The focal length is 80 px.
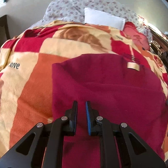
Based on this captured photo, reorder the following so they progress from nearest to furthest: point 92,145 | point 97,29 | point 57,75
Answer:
point 92,145 < point 57,75 < point 97,29

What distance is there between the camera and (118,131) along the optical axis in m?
0.064

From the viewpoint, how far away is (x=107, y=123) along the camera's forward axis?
71mm

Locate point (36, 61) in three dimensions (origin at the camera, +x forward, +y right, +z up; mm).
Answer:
(181, -126, 60)

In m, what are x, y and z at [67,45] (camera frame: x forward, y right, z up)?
(0.196, -0.045, 0.104)

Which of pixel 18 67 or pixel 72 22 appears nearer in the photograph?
pixel 18 67

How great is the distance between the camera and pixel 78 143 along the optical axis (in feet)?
0.365

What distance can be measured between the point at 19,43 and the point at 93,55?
10.26 inches

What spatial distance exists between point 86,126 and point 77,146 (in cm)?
4.3

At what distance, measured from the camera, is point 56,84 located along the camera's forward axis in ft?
0.480

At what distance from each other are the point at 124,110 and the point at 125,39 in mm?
441

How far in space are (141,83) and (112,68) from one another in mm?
111

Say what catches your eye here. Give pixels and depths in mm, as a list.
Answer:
- white pillow (103, 19): 512 mm
- pink cushion (138, 39): 586 mm
- dark red garment (108, 87): 172 mm
- beige neck label (133, 66): 201 mm

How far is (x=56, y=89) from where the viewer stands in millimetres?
143

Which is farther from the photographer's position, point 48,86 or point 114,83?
point 114,83

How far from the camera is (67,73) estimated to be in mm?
157

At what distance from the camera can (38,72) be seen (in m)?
0.172

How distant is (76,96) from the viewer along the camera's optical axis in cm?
13.7
